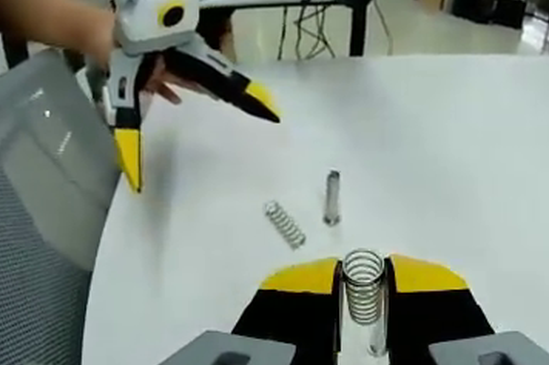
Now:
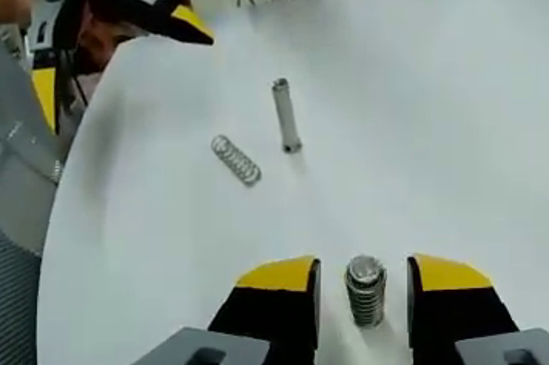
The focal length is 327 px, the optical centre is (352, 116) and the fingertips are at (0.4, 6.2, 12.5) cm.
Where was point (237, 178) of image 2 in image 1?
[284, 240]
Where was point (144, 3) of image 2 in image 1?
[219, 73]
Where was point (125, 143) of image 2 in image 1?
[181, 189]
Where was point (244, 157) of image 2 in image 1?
[290, 222]
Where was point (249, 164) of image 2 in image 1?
[294, 228]
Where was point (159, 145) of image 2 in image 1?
[215, 199]
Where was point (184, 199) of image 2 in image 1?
[238, 252]
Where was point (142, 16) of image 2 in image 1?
[215, 82]
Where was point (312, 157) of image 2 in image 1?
[348, 232]
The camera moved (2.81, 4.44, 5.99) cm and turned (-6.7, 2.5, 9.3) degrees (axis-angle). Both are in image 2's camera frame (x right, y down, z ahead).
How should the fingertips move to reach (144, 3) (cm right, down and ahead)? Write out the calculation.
Match in image 1: (219, 73)
Lens distortion: too large to triangulate
Estimated depth ≈ 22.6 cm
Right of the camera ≈ -17.8 cm
Down from the camera ≈ -9.7 cm
Offset = (right, down, depth) - fingertips = (-17.8, -9.7, 22.6) - (0.4, 6.2, 12.5) = (-18.2, -15.9, 10.1) cm
Between the fingers? no
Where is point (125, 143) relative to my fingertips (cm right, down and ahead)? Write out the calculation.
Match in image 1: (181, 189)
Lens distortion: too large to triangulate
Estimated depth ≈ 26.2 cm
Right of the camera ≈ -22.1 cm
Down from the camera ≈ 2.7 cm
Offset = (right, down, depth) - fingertips = (-22.1, 2.7, 26.2) - (0.4, 6.2, 12.5) = (-22.5, -3.5, 13.7) cm
Between the fingers? no
